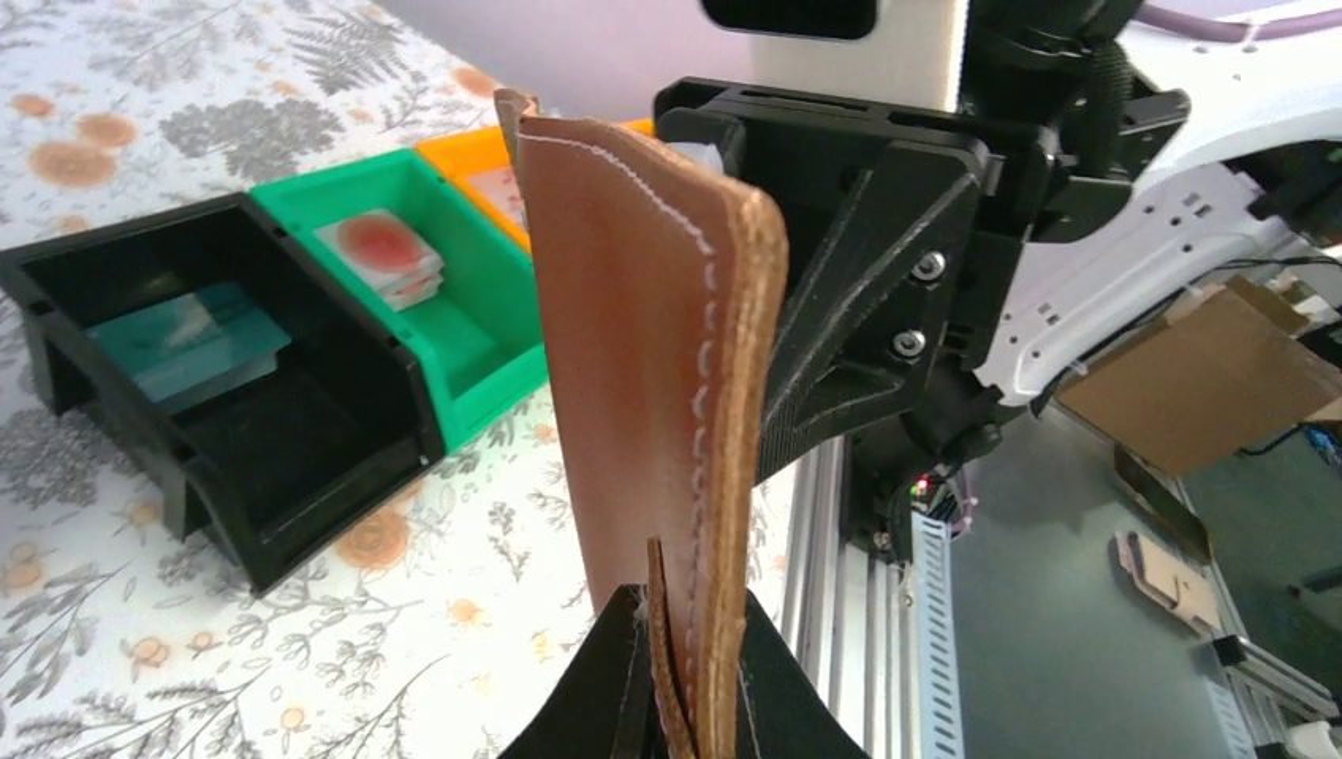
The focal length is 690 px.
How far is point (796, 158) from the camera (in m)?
0.16
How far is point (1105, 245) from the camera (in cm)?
45.1
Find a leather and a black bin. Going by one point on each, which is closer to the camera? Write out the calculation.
Leather: at (627, 241), depth ≈ 7.5 cm
Black bin: at (272, 462), depth ≈ 37.5 cm
Comparison: 7.5 < 37.5
Closer to the camera: leather
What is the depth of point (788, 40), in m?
0.16
